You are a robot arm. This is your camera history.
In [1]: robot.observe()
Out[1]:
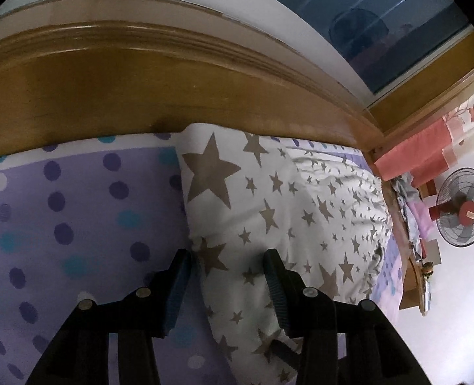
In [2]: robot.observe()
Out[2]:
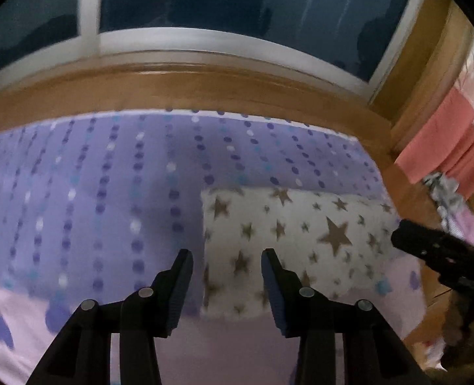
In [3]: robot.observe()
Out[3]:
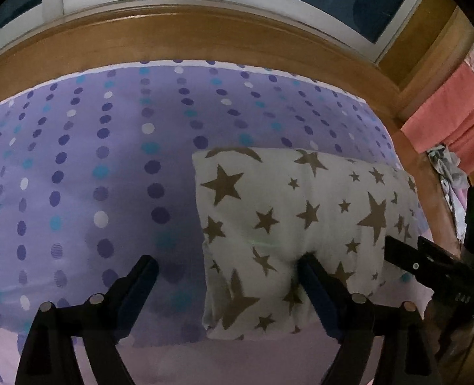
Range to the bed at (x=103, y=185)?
11.1cm from the camera.
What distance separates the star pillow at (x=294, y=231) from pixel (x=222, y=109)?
Somewhere around 12.0cm.
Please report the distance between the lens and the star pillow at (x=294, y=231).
I'd estimate 10.7cm.
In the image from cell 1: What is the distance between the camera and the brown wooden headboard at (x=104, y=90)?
8.2cm, roughly.
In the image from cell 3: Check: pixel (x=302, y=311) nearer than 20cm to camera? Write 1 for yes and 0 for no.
1
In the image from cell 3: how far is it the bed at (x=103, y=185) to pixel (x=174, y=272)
I get 7.3cm.
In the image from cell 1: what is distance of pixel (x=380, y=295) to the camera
The depth is 24.6cm.
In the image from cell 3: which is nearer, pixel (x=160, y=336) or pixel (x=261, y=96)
That would be pixel (x=160, y=336).
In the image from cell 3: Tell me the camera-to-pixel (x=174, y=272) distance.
The depth is 10.9cm.
